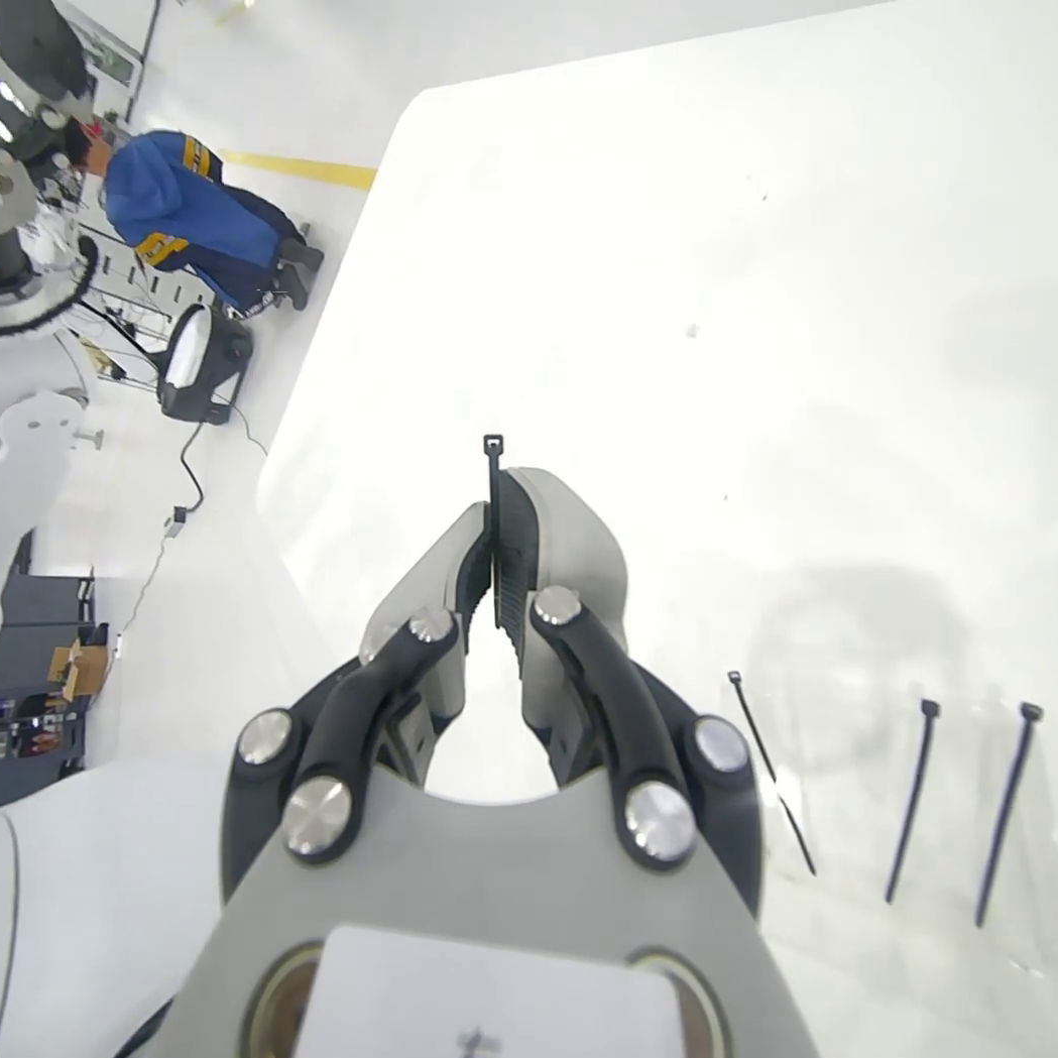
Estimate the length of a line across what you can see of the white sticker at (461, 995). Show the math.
Actual size ≈ 3.6 cm
Edge pixels: (311, 995), (678, 995)
Apparent size = 678 - 311 = 367 px
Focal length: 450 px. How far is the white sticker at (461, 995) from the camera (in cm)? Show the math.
Distance from the camera = focal length × actual size / apparent size = 450 × 3.6 / 367 = 4.4 cm
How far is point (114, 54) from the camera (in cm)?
449.0
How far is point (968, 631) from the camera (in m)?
0.180
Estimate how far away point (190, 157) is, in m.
1.658
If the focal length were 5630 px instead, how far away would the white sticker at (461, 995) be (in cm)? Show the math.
Distance from the camera = focal length × actual size / apparent size = 5630 × 3.6 / 367 = 55.2 cm
